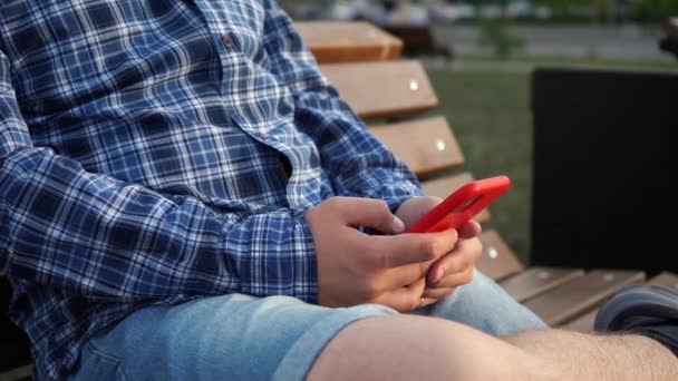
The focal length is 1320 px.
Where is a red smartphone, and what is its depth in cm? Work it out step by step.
Location: (462, 205)
Opposite edges: (405, 232), (509, 178)
Size in the image = √((509 - 405)² + (232 - 178)²) = 117 px
Real size ≈ 11.5 cm
Distance = focal length × real size / size in the image = 1320 × 11.5 / 117 = 129.7 cm
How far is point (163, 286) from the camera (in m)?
1.308
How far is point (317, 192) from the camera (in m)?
1.485
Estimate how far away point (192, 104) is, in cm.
144.4
